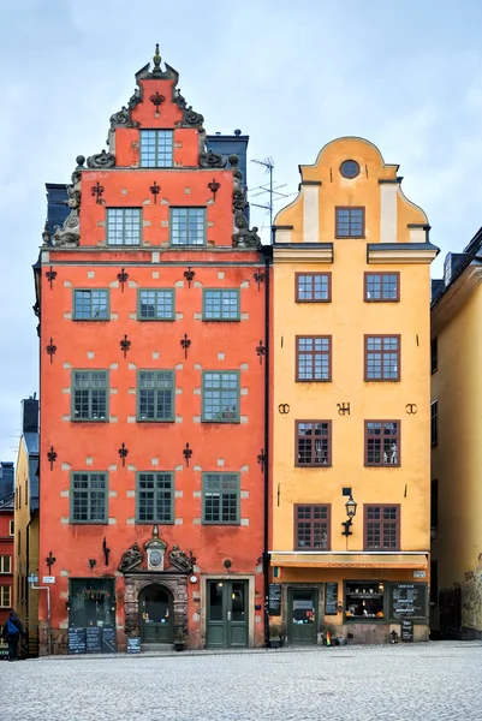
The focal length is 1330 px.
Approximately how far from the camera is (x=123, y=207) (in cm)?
4488

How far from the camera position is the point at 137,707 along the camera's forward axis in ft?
65.7

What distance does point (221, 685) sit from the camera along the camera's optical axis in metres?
24.2

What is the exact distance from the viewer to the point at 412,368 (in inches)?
1740

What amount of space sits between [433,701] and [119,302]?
26.6m

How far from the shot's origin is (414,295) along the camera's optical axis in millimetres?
44500

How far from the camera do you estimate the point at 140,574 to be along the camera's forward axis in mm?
43469

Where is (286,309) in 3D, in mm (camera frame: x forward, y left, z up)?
(44531, -1535, 1717)

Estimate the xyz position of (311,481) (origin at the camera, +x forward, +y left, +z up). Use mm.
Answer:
(43875, -2348, -4000)

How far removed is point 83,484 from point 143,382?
3934mm

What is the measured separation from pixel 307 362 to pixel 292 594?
771 cm

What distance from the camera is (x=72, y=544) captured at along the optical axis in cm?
4369

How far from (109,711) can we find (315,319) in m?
26.5

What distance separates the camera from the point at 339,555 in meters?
43.0

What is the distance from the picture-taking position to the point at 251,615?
4338 centimetres

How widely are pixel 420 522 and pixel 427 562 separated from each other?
135 centimetres

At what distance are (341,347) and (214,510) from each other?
6886mm

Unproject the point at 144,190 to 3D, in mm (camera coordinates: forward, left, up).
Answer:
(44906, 3259, 5764)
